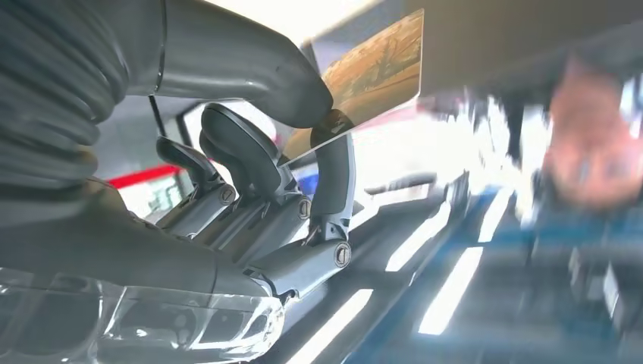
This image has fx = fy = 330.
Estimate how far from the lens the point at <294, 15> is. Answer: Approximately 2.0 feet.
Distance of the point at <294, 15> relative to the point at <385, 342>? Answer: Approximately 8.6 feet.
Where along the depth axis is the point at <456, 290>, counting from the camera? Answer: Approximately 9.3 feet.
Are the camera and the point at <385, 342> separated by more than 4 feet? Write 1 for yes and 0 for no. Answer: 1
